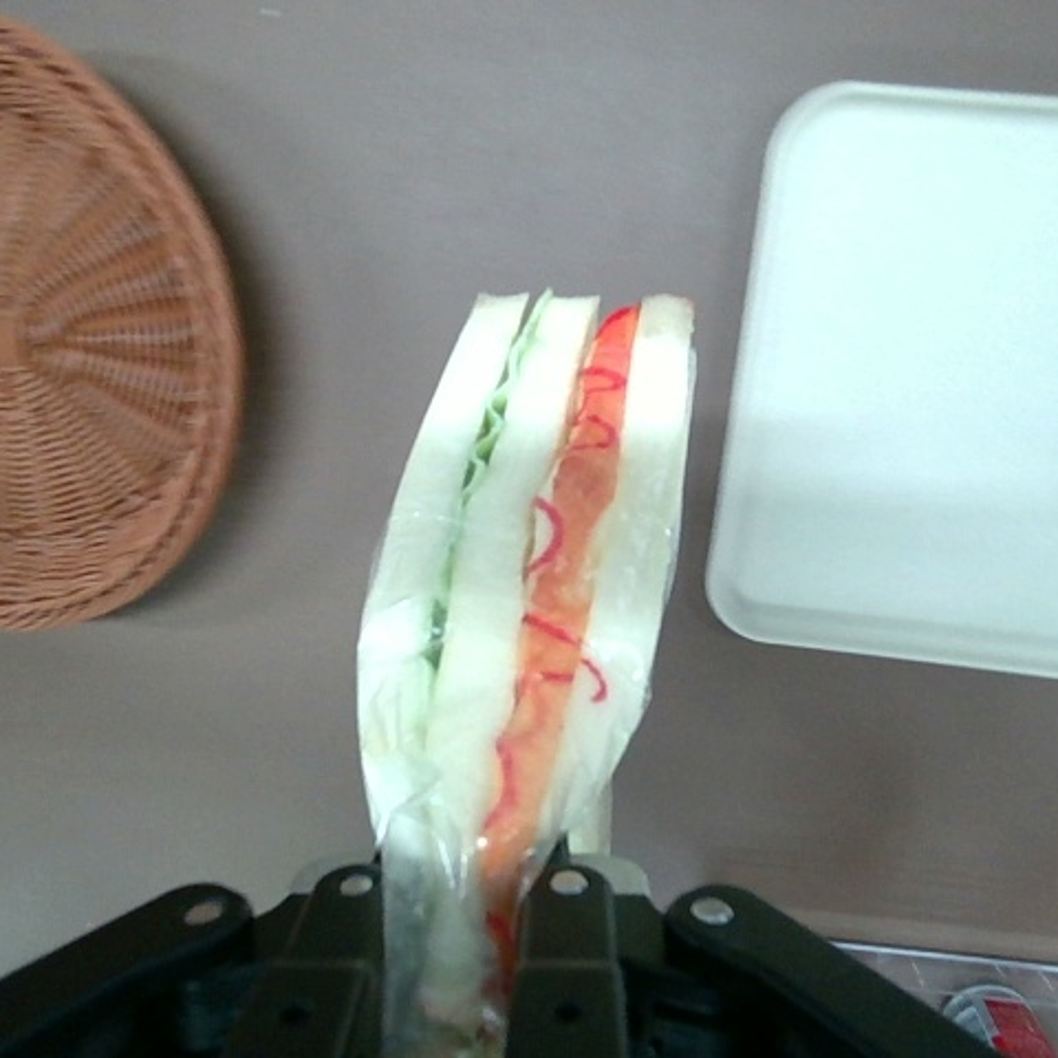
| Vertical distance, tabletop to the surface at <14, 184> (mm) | 16 |
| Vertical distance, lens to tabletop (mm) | 434 |
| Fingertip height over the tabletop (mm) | 294 |
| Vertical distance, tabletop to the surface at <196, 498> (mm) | 57 |
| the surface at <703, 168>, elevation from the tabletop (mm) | 0 |
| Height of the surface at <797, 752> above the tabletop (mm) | 0 |
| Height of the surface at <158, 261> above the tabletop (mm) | 16 |
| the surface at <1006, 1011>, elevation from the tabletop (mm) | 26 |
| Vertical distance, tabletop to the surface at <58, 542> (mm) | 16 |
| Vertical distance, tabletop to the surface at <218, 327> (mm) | 58 |
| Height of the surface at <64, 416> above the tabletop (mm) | 16 |
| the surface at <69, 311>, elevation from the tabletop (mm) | 18 |
